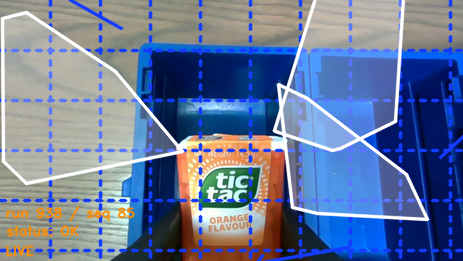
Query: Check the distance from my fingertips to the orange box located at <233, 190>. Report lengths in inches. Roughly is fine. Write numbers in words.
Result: One inch
